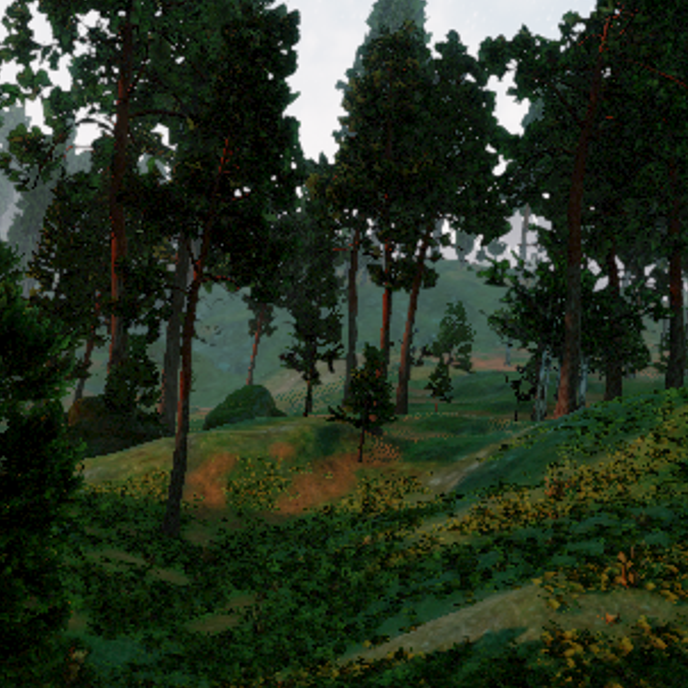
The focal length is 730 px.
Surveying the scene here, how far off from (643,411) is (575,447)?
3.25m

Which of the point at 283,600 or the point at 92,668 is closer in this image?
the point at 92,668

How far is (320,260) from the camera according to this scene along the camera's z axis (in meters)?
67.3

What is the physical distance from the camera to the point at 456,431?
48.0 meters

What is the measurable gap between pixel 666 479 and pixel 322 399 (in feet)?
171

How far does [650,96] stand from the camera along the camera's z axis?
42.4 metres

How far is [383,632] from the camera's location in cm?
2058

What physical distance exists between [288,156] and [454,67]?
104ft

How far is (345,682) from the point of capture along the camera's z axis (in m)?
17.4

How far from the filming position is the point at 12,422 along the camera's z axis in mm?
13491

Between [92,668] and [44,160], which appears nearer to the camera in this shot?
[92,668]

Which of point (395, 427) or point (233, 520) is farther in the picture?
point (395, 427)

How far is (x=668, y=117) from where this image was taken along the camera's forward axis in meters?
46.3

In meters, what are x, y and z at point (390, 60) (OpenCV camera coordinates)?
(2.63, -17.02, 42.70)

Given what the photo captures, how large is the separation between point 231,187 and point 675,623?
2304 cm

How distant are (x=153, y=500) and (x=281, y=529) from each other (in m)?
6.74

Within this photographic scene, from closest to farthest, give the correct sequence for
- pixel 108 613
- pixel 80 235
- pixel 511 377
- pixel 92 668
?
pixel 92 668, pixel 108 613, pixel 80 235, pixel 511 377

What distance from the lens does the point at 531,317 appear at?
50849 mm

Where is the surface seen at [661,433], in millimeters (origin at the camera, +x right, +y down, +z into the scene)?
(11798, 3102, 31883)

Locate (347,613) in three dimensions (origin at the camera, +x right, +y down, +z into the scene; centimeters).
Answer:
(-19, 767, 2310)

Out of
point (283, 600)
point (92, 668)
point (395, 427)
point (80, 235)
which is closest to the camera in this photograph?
point (92, 668)

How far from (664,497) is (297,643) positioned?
507 inches

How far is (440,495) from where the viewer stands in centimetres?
3615
